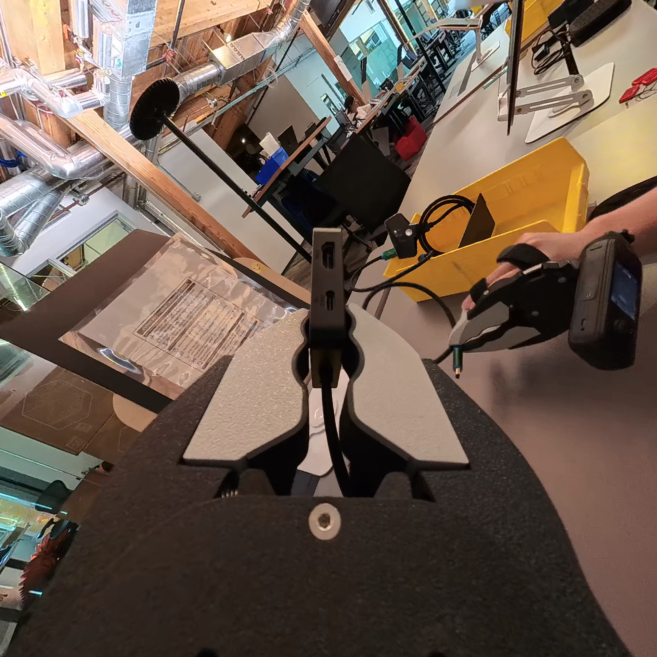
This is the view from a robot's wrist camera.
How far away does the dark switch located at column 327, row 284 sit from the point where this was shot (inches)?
4.2 in
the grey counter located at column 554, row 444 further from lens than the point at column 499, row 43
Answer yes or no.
no
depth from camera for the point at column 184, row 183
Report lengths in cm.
482.8 cm
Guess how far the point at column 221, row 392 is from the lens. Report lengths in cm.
8.0 cm
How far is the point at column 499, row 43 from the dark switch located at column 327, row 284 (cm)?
256.4 cm
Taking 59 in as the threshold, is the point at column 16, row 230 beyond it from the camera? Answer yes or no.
yes
